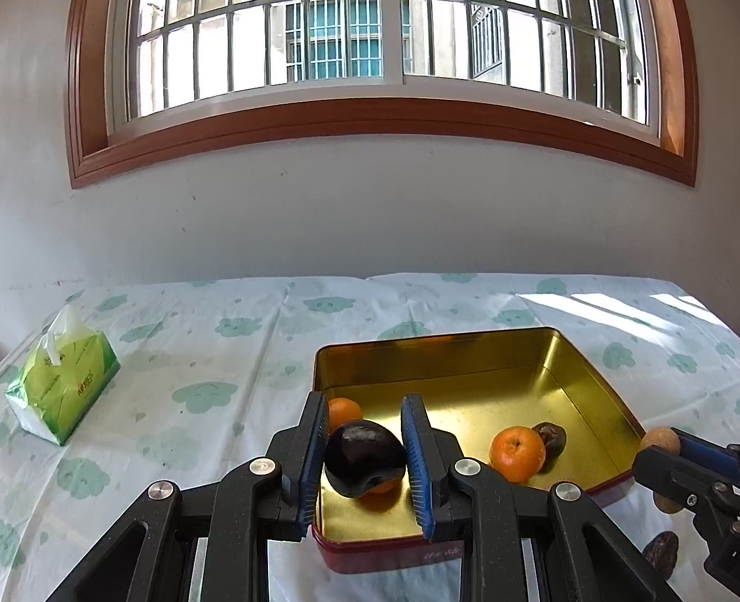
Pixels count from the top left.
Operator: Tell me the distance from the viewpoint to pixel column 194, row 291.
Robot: 492 mm.
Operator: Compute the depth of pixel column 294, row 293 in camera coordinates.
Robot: 479 mm.
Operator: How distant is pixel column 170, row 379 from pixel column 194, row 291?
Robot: 216 mm.
